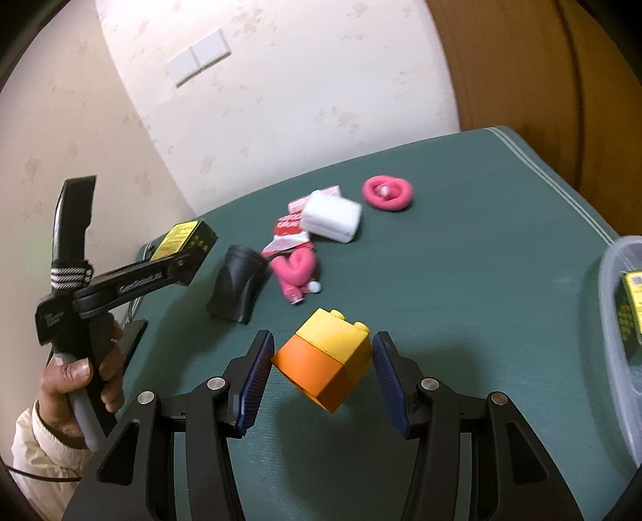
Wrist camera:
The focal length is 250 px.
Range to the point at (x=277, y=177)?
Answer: Roughly 63.4 centimetres.
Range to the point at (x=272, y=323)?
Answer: Roughly 22.4 centimetres.
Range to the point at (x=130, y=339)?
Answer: Roughly 27.5 centimetres.
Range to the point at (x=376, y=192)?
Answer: Roughly 29.2 centimetres.
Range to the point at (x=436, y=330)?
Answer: Roughly 16.2 centimetres.
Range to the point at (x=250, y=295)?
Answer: Roughly 24.9 centimetres.
